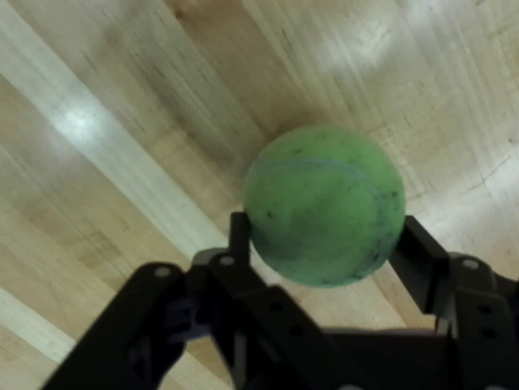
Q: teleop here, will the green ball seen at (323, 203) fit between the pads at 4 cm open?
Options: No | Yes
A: No
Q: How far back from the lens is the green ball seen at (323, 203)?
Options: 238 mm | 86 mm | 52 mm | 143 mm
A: 143 mm
